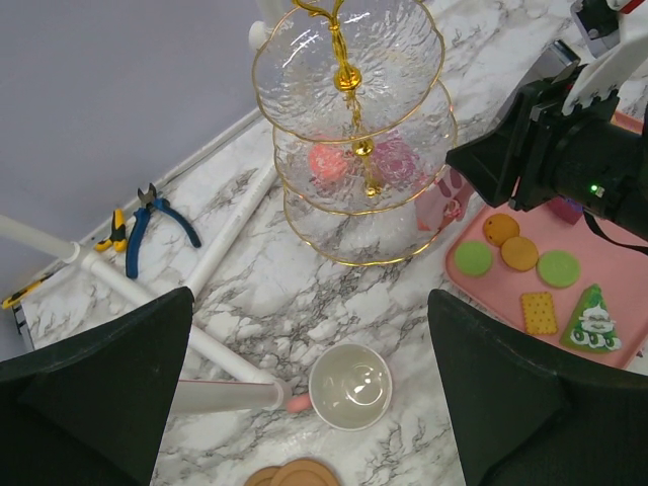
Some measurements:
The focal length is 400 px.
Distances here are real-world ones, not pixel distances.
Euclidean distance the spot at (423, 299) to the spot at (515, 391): 0.42 m
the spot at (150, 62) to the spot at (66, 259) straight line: 0.31 m
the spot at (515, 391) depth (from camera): 0.08 m
